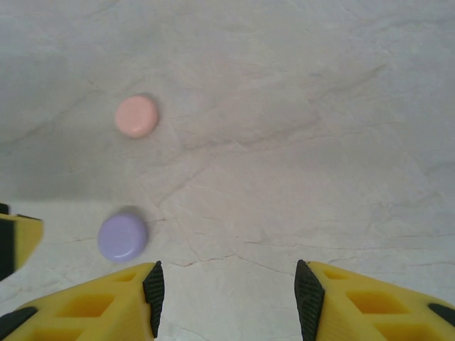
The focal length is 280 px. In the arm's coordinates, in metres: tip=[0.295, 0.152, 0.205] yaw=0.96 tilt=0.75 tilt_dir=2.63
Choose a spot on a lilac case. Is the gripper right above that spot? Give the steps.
Lilac case: pixel (122, 237)
Going straight down, the gripper lands at: (246, 261)
Error right in the picture ≈ -0.121 m
Error up in the picture ≈ 0.024 m
Picture right, in the arm's axes = (cos(yaw), sin(yaw)) = (cos(0.96), sin(0.96)) = (0.574, 0.819)
Picture up, in the arm's axes = (-sin(yaw), cos(yaw)) = (-0.819, 0.574)
Move = error right · picture right + error up · picture up = -0.121 · (0.574, 0.819) + 0.024 · (-0.819, 0.574) = (-0.089, -0.085) m
Goal = tip + move = (0.295, 0.152) + (-0.089, -0.085) = (0.206, 0.067) m
Length of the move = √((-0.089)² + (-0.085)²) = 0.123 m
Lined up (within 0.02 m)? 0.123 ≥ 0.02, so no
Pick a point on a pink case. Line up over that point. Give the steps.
Pink case: pixel (136, 116)
Going straight down, the gripper lands at: (246, 261)
Error right in the picture ≈ -0.115 m
Error up in the picture ≈ 0.156 m
Picture right, in the arm's axes = (cos(yaw), sin(yaw)) = (cos(0.96), sin(0.96)) = (0.574, 0.819)
Picture up, in the arm's axes = (-sin(yaw), cos(yaw)) = (-0.819, 0.574)
Move = error right · picture right + error up · picture up = -0.115 · (0.574, 0.819) + 0.156 · (-0.819, 0.574) = (-0.194, -0.005) m
Goal = tip + move = (0.295, 0.152) + (-0.194, -0.005) = (0.101, 0.147) m
Length of the move = √((-0.194)² + (-0.005)²) = 0.194 m
Lined up before moving (within 0.02 m)? 0.194 ≥ 0.02, so no
